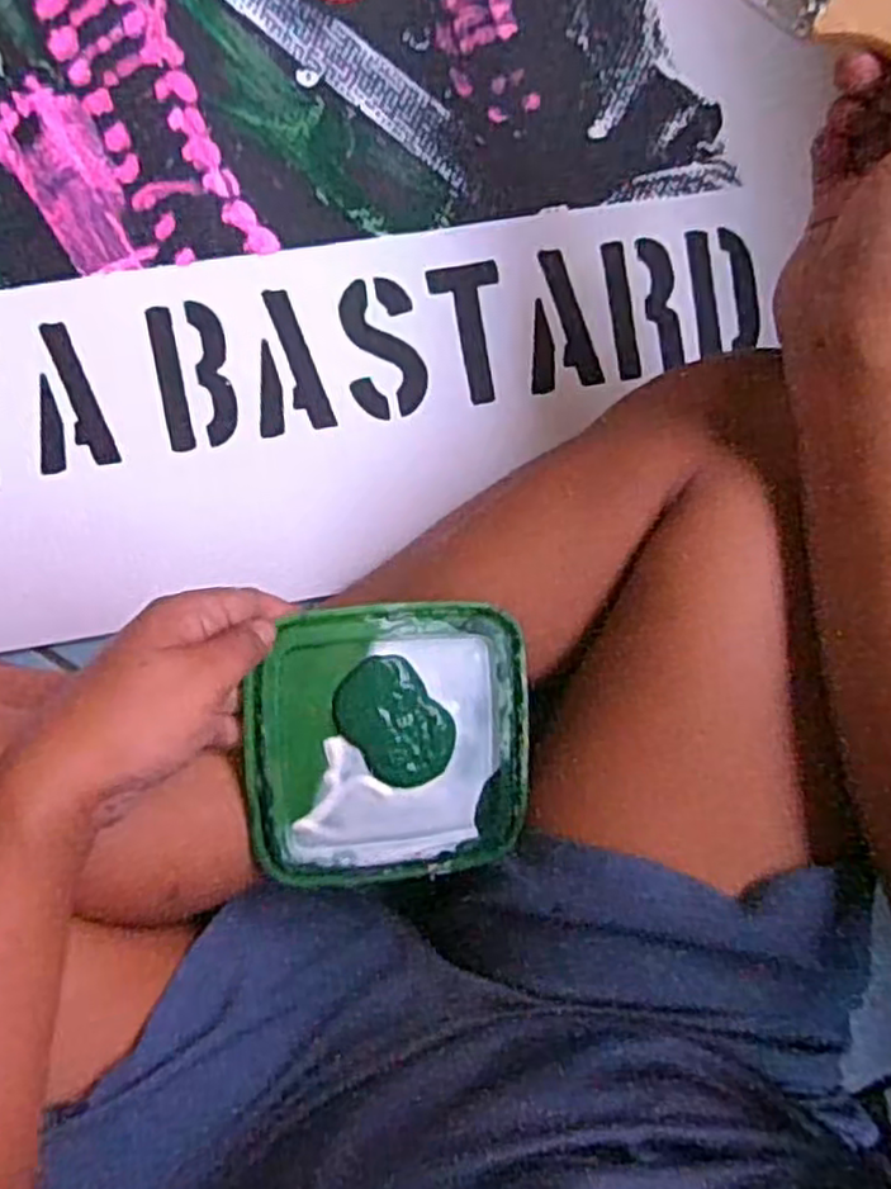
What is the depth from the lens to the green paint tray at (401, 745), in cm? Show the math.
Edges: (241, 745), (528, 745)
Physical size across the view ≈ 13.4 cm
Size in pixels = 528 − 241 = 287 px
Focal length ≈ 880 px
Depth = focal length × physical size ÷ size in pixels = 880 × 13.4 ÷ 287 = 41.1 cm
